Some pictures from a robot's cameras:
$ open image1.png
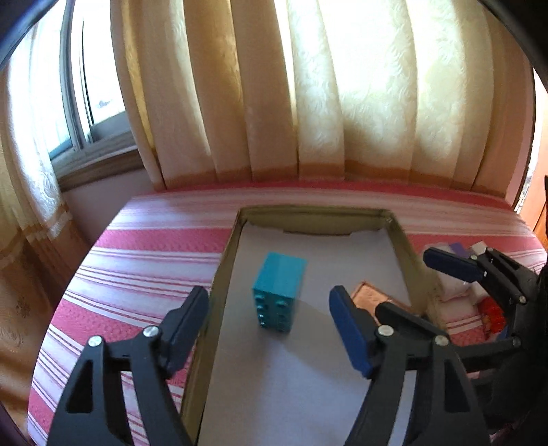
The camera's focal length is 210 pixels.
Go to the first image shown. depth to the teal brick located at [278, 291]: 0.14 m.
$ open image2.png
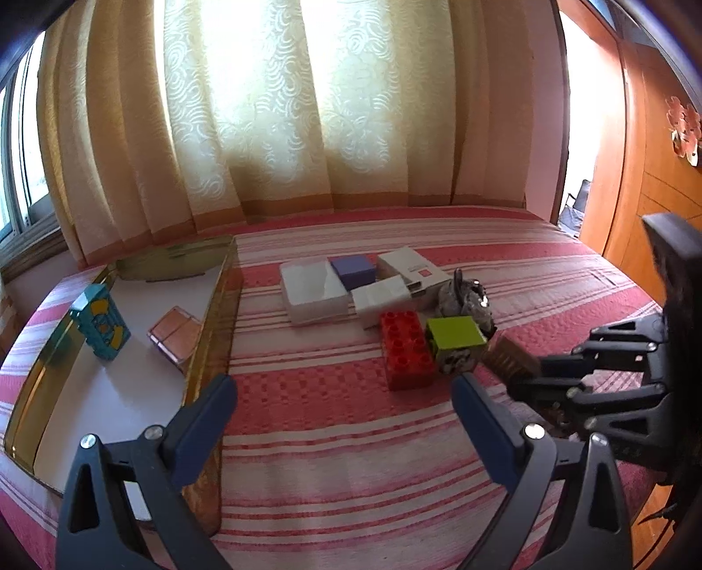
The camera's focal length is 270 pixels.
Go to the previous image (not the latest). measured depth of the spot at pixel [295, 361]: 0.15 m.
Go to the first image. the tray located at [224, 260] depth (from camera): 0.19 m.
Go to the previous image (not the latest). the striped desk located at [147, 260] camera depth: 0.26 m.
